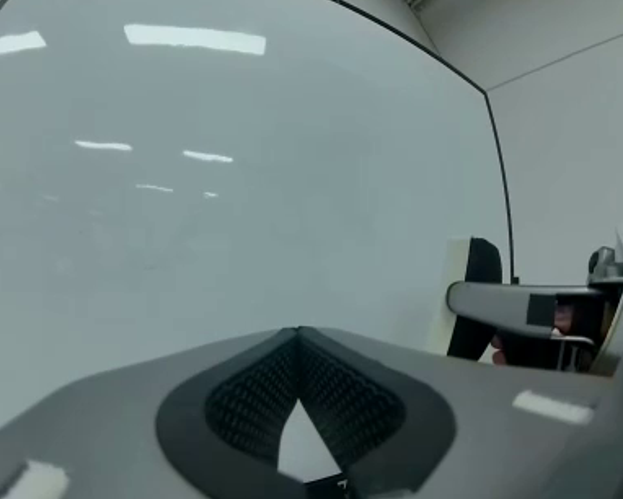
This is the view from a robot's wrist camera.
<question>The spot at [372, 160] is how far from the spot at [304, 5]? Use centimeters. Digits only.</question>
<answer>33.4</answer>
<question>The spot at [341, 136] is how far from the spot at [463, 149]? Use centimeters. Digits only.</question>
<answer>35.3</answer>
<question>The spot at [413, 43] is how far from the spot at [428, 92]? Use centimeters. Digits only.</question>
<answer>16.1</answer>
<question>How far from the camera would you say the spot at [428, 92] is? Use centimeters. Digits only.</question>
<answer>45.4</answer>
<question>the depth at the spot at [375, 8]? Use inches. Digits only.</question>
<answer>38.1</answer>
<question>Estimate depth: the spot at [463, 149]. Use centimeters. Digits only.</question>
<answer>49.3</answer>
